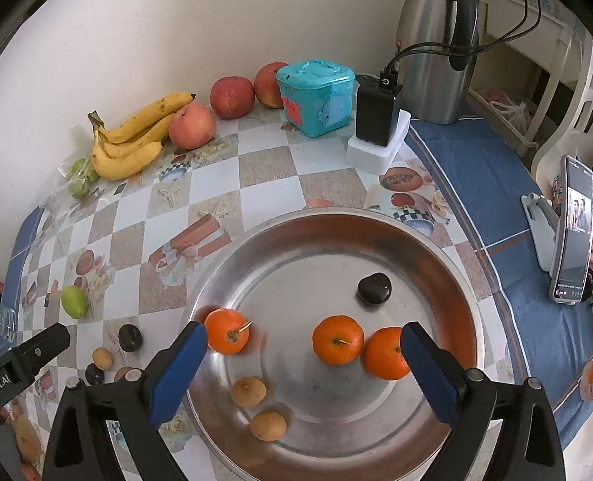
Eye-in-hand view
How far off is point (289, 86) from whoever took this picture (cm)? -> 24.3
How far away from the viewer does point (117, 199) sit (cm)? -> 30.0
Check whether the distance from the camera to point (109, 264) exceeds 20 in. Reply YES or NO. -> NO
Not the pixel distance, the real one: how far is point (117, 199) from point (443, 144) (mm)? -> 485
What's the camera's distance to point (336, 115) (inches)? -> 10.9
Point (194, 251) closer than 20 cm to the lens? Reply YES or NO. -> NO
